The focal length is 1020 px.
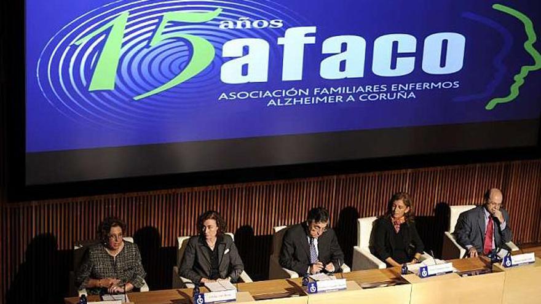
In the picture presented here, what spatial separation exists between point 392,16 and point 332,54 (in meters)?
0.54

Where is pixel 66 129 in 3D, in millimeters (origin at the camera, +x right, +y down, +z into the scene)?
(-1327, -148, 6625)

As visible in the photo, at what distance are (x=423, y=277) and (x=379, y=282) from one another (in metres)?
0.27

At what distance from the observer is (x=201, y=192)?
7.39m

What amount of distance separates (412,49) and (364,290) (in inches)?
86.9

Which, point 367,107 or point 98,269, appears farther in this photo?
point 367,107

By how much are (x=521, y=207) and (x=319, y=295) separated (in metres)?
3.42

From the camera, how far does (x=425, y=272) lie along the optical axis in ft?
20.7

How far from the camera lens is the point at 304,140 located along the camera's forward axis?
24.2 ft

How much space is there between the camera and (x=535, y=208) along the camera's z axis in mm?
8836

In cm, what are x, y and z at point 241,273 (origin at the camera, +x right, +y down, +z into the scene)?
(-19, 81, 677)

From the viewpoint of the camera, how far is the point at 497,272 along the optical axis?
6441 mm

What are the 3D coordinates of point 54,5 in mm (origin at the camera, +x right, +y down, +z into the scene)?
(-1345, -910, 6332)

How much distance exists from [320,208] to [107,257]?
1.45 metres

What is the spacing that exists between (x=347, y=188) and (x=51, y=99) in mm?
2533

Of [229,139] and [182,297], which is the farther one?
[229,139]

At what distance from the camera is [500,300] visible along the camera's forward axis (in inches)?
254

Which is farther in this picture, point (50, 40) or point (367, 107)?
point (367, 107)

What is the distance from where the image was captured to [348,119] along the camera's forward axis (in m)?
7.49

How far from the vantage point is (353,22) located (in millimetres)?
7254

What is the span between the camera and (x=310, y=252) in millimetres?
6953
